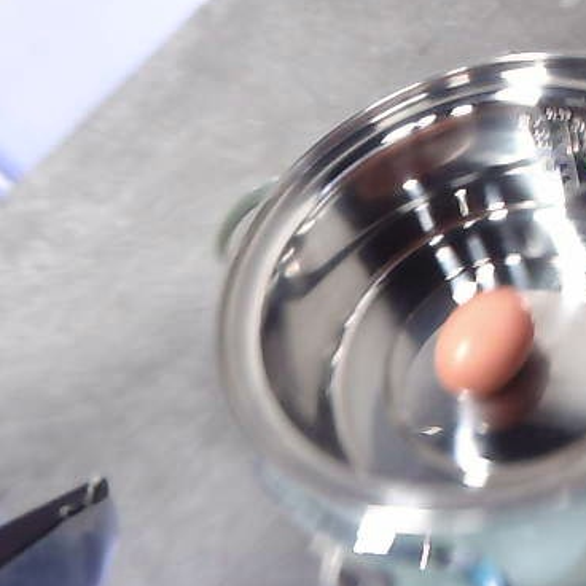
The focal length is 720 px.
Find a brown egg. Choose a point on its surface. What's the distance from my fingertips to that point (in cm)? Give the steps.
Where the fingertips would meet: pixel (367, 498), depth ≈ 13.4 cm
Brown egg: pixel (484, 344), depth ≈ 33.6 cm
Ahead = object depth − fingertip depth = 33.6 − 13.4 = 20.2 cm
Right of the fingertips ≈ 5.5 cm
Down from the fingertips ≈ -3.3 cm
Distance = √(ahead² + right² + down²) = √(20.2² + 5.5² + (-3.3)²) = 21.2 cm
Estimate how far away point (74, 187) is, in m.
0.705
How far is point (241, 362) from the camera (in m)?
0.328
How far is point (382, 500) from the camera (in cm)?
26.2
